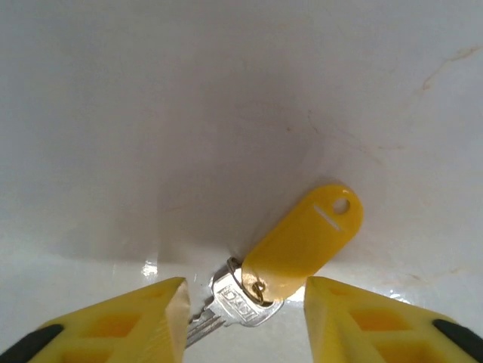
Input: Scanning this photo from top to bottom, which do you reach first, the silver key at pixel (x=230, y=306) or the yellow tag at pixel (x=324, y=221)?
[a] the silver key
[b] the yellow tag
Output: b
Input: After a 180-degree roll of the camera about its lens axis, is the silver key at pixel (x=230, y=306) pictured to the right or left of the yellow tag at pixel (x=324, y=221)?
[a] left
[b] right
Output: b
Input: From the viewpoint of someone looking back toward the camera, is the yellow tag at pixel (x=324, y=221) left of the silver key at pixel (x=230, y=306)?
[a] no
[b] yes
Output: b
